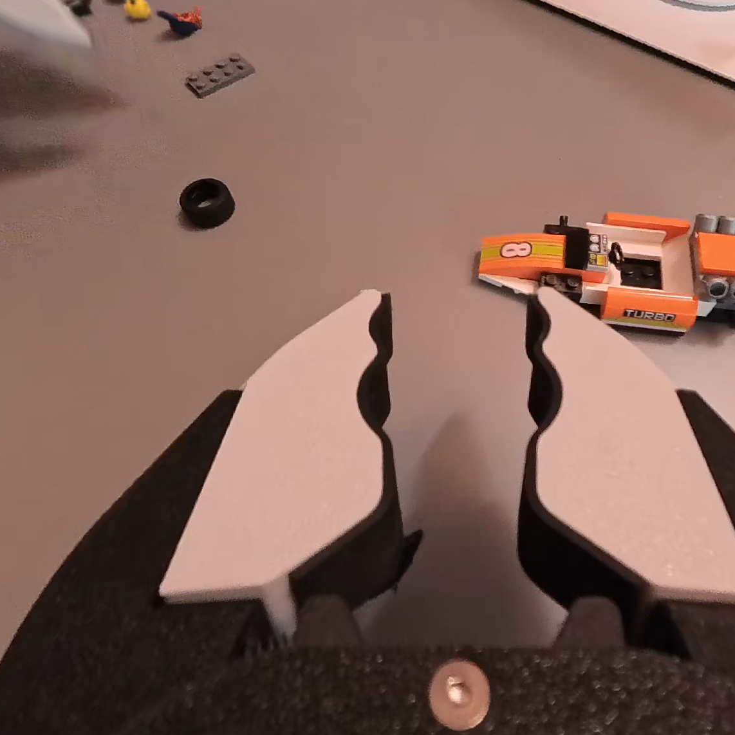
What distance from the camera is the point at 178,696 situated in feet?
0.183

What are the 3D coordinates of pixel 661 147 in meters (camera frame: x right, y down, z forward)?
(0.141, -0.105, 0.219)

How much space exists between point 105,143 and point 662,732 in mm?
306

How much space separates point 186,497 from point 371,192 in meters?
0.183

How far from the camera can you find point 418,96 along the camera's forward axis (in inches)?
10.08

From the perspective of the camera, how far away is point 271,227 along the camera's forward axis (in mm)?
233

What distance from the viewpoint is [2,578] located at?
0.615ft

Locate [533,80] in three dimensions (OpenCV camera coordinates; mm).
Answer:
(88, -152, 250)

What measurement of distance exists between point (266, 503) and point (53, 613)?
25mm

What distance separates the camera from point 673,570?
60 mm

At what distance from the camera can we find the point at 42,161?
271 millimetres

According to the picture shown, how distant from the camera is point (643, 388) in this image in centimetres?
8.7

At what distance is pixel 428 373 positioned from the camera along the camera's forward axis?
7.55 inches

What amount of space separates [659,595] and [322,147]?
0.786 feet

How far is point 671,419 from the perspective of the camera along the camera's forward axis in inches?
3.14

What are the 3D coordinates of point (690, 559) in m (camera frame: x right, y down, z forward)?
(0.041, 0.024, 0.061)
